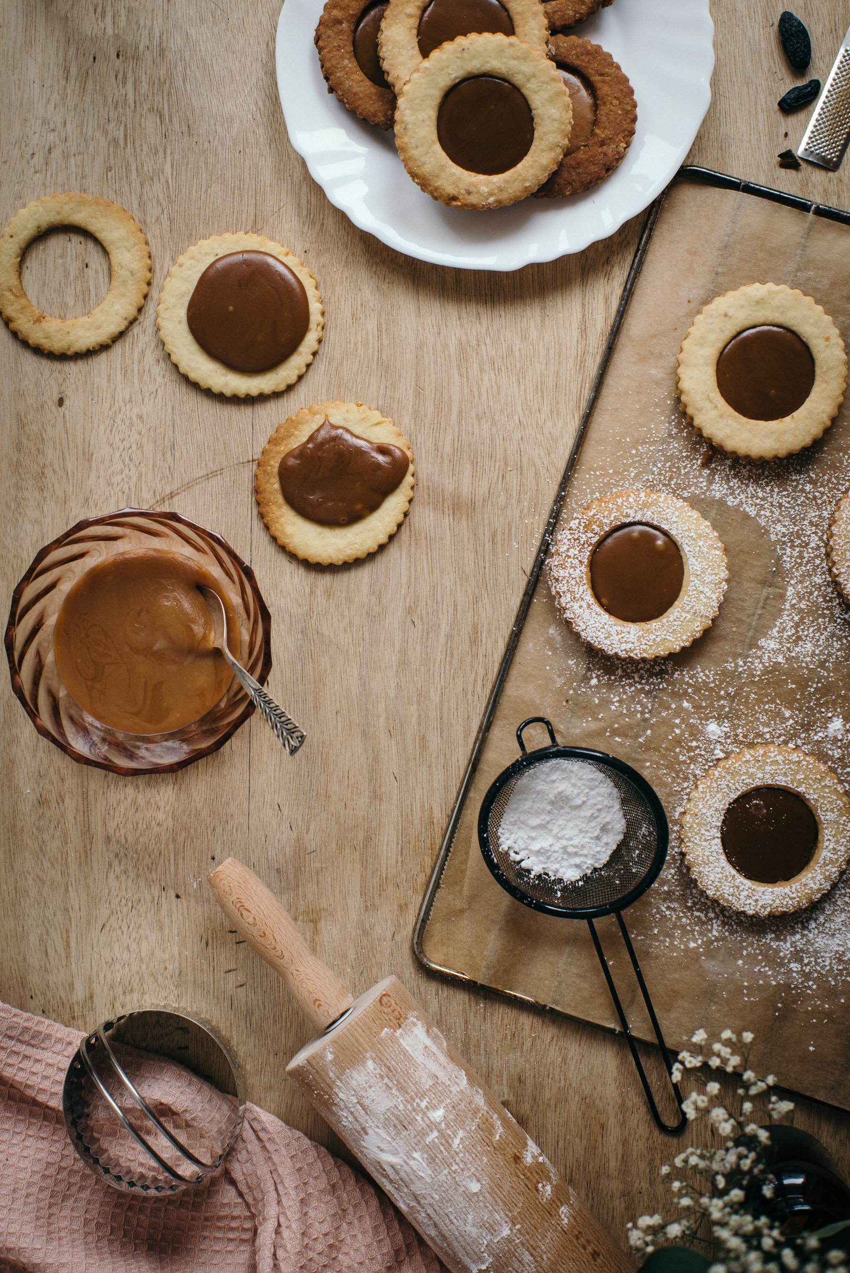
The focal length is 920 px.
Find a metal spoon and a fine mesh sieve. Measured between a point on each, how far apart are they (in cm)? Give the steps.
Metal spoon: at (250, 683), depth ~ 34.5 cm
Fine mesh sieve: at (593, 885), depth ~ 36.4 cm
Gap in the image plane ~ 15.6 cm
Depth gap = 36.4 - 34.5 = 1.9 cm
Distance = sqrt(gap in the image plane**2 + depth gap**2) = sqrt(15.6**2 + 1.9**2) = 15.7 cm
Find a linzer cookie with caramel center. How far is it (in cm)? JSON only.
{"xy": [482, 121], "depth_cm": 36.2}
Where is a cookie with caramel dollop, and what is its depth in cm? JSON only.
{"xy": [241, 314], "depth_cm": 38.1}
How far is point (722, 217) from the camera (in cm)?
37.5
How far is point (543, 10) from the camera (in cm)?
36.2
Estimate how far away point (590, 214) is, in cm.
37.2
